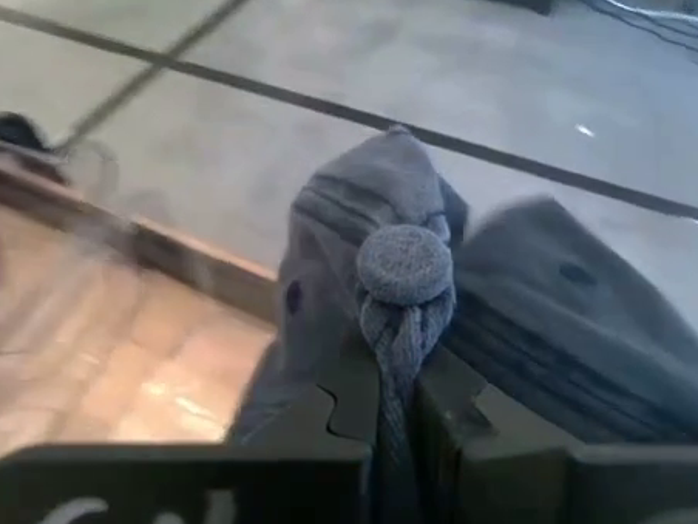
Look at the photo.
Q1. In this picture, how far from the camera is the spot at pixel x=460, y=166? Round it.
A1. 1.7 meters.

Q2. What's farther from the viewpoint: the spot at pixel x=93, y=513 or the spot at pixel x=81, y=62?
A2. The spot at pixel x=81, y=62.

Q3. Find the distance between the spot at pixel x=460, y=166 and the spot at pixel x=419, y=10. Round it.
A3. 1.0 meters.

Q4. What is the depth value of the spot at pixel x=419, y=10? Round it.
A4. 2.3 meters.

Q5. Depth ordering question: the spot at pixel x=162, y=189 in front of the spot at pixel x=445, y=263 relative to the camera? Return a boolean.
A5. False

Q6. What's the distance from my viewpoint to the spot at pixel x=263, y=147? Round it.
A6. 1.7 meters.

